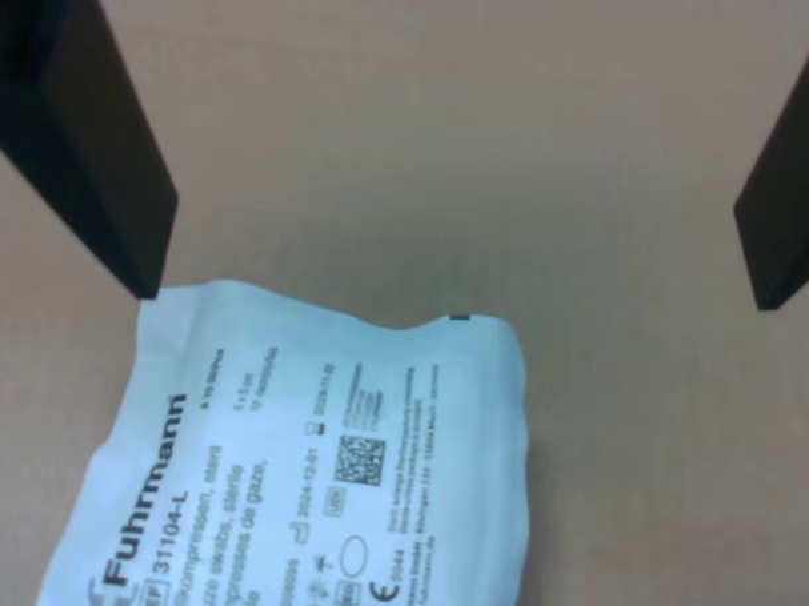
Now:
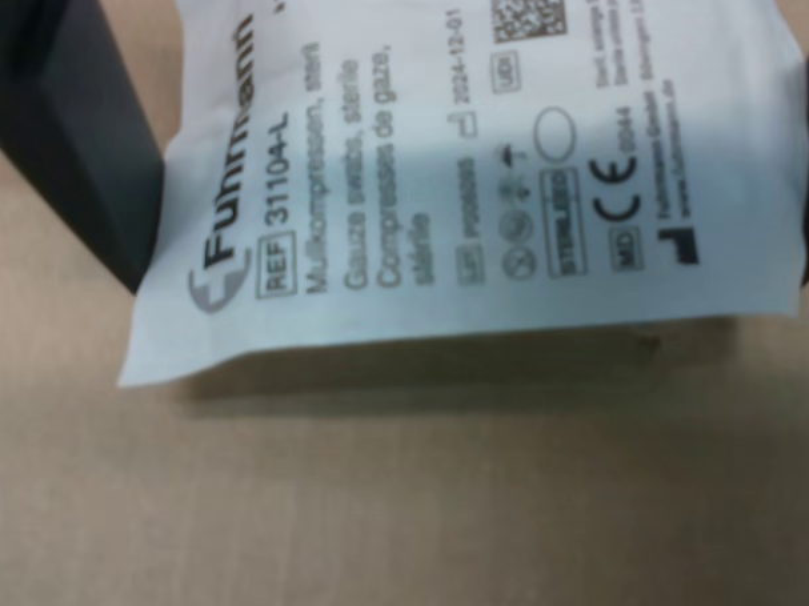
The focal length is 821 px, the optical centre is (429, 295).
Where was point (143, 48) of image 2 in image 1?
[102, 377]
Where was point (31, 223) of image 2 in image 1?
[7, 526]
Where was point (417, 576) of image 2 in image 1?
out of view
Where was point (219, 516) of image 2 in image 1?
out of view
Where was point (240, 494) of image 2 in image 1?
out of view
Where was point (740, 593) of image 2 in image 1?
out of view
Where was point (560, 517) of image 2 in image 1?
out of view
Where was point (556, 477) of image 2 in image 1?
out of view
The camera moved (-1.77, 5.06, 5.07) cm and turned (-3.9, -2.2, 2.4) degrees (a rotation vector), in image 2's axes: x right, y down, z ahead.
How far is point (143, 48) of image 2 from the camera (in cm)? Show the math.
Same point in image 1: (102, 377)
Lens distortion: small
With the camera's turn undone = (102, 377) rotated by (3.9, 2.2, -2.4) degrees = (142, 333)
Parallax in y = 333 - 48 = 285 px
Pixels from centre = 333 - 295 = 38 px
Depth = (focal length * move down - pixels from centre * move ahead) / parallax = (821 * 5.06 - 38 * 5.07) / 285 = (4154.26 - 192.66) / 285 = 3961.6 / 285 = 13.9 cm
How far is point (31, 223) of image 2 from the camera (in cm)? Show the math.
Same point in image 1: (7, 526)
Lens distortion: small
With the camera's turn undone = (7, 526) rotated by (3.9, 2.2, -2.4) degrees = (61, 479)
Parallax in y = 479 - 223 = 256 px
Pixels from centre = 479 - 295 = 184 px
Depth = (focal length * move down - pixels from centre * move ahead) / parallax = (821 * 5.06 - 184 * 5.07) / 256 = (4154.26 - 932.88) / 256 = 3221.38 / 256 = 12.6 cm
